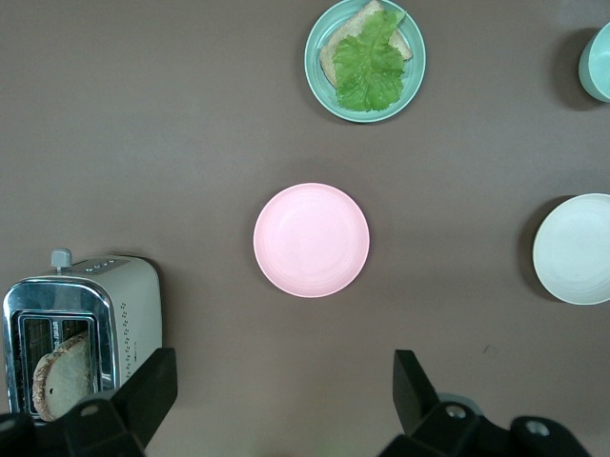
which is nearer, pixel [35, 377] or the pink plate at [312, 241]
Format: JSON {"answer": "pixel [35, 377]"}
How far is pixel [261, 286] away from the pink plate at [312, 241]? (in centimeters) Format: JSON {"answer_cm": 12}
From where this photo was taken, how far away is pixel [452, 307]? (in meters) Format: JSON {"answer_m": 0.67}
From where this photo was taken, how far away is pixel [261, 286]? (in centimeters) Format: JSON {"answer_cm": 67}
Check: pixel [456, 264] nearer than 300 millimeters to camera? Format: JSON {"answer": false}
